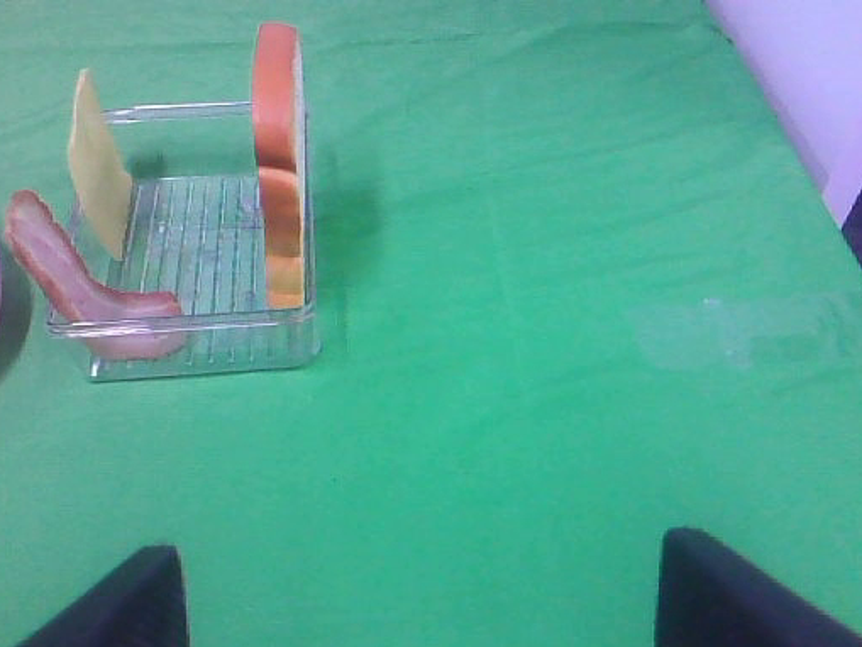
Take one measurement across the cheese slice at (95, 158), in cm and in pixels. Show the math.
True size ≈ 9.4 cm
Edge pixels: (75, 89), (123, 250)
Apparent size = √((123 − 75)² + (250 − 89)²) = 168 px
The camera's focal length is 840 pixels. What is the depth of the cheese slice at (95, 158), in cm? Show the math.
Depth = focal length × true size ÷ apparent size = 840 × 9.4 ÷ 168 = 47.0 cm
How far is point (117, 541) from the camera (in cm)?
39.5
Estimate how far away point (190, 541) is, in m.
0.396
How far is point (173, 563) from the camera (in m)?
0.113
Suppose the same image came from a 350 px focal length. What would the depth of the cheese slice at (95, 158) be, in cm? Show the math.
Depth = focal length × true size ÷ apparent size = 350 × 9.4 ÷ 168 = 19.6 cm
